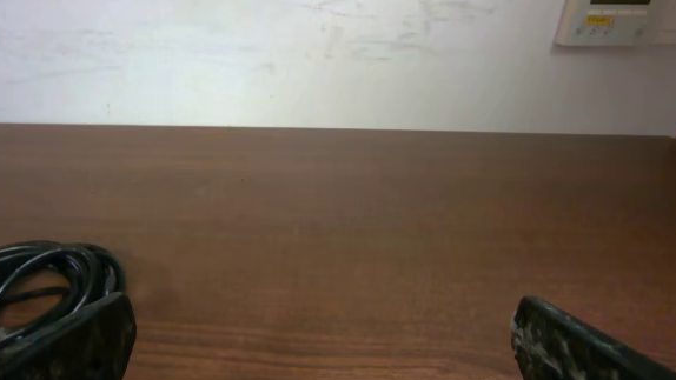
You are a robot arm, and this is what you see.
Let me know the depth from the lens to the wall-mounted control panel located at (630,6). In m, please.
roughly 0.541 m
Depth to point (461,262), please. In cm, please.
roughly 36.9 cm
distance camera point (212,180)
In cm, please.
roughly 48.0 cm
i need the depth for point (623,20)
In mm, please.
roughly 551 mm
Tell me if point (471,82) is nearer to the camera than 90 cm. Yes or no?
yes
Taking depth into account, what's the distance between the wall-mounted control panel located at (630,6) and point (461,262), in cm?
roughly 47.2 cm
